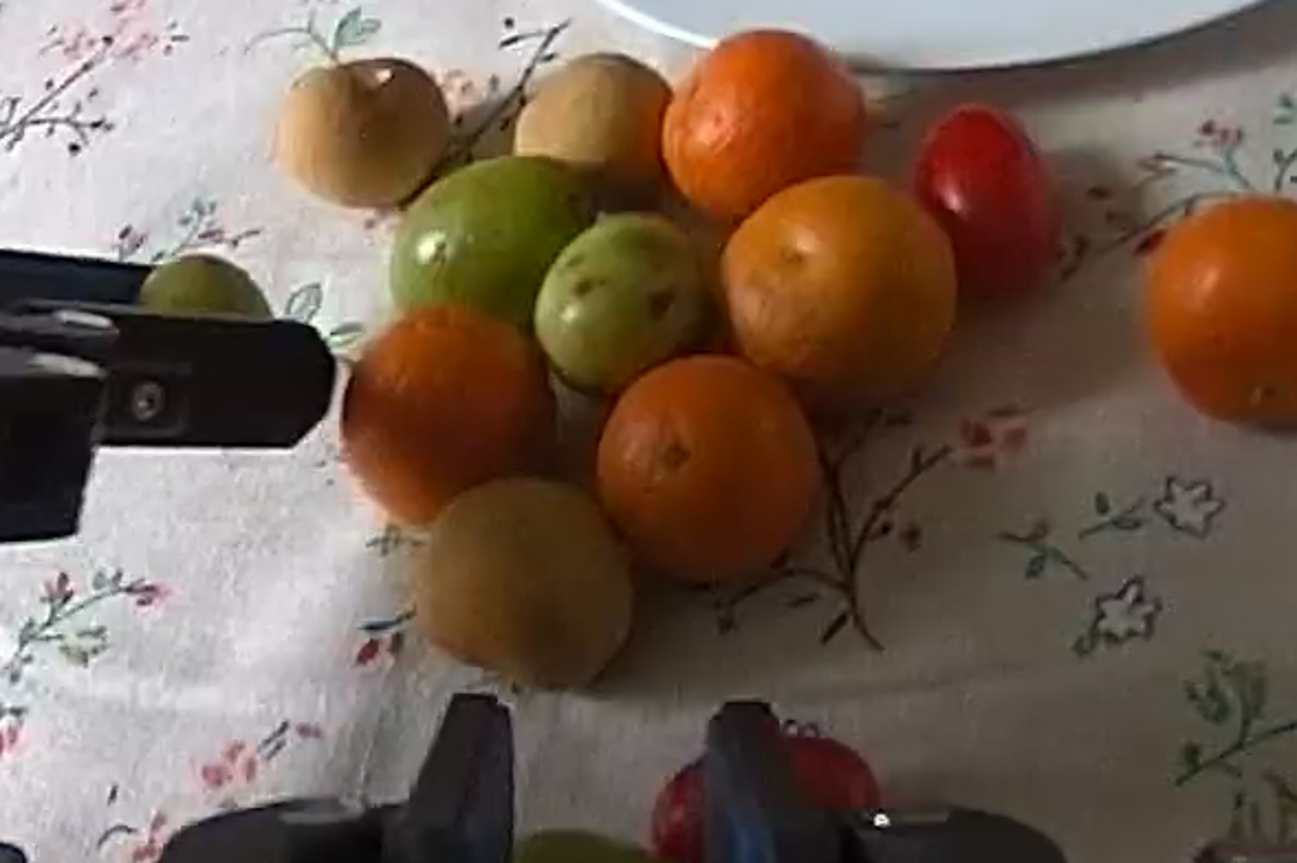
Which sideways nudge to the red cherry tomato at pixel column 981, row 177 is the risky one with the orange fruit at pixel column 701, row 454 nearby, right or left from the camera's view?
Left.

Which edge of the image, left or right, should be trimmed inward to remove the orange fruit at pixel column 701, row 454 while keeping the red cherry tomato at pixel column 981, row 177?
Left.

